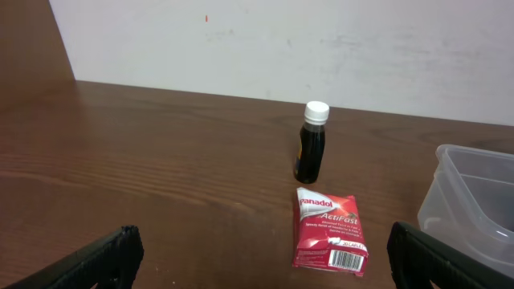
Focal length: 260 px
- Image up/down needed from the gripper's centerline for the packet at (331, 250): down
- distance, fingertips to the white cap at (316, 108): 25 cm
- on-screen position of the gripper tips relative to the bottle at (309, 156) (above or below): below
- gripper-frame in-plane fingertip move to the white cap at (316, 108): 7 cm right and 3 cm down
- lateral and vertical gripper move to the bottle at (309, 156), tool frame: 7 cm right and 9 cm down
